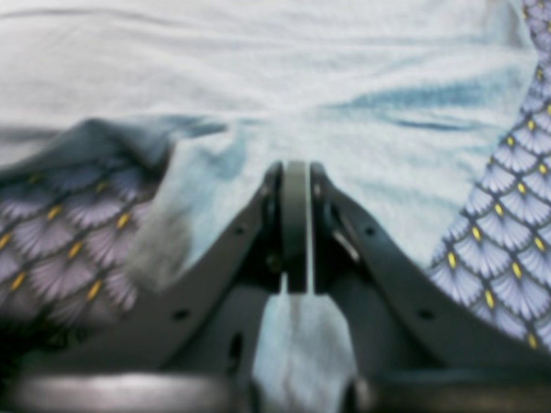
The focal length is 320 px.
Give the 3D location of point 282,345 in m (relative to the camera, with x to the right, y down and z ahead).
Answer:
(0.004, 0.070, 0.160)

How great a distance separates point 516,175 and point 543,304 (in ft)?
0.298

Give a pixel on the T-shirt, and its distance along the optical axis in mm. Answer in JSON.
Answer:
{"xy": [294, 86], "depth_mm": 237}

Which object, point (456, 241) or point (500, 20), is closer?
point (456, 241)

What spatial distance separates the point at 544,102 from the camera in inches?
9.12

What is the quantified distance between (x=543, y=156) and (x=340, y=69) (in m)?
0.166

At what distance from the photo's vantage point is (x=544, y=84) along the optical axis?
0.238 meters

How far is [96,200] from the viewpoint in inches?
8.20

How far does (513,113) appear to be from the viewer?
0.739ft

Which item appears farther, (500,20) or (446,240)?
(500,20)

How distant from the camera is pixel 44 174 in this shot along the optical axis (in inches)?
8.50

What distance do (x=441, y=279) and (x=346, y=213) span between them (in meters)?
0.122

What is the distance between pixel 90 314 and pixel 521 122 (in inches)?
12.53

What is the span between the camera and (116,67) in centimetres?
25.1

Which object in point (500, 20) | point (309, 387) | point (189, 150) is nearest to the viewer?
point (309, 387)

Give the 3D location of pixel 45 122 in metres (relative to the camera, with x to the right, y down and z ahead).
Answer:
(-0.153, -0.056, 0.226)

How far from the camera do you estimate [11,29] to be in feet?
0.880

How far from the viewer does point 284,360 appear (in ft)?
0.514
